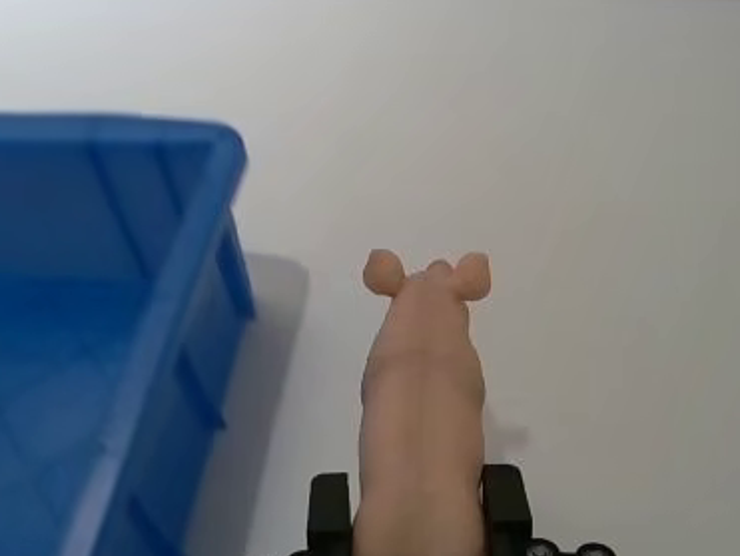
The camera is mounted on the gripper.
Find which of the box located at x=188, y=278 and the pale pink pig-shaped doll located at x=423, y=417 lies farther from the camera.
the box
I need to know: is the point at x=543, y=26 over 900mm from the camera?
no
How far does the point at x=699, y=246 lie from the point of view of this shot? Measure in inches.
12.2in
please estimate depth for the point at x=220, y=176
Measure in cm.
24.3cm
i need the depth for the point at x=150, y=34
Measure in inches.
17.1in
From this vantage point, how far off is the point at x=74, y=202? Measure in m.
0.280m
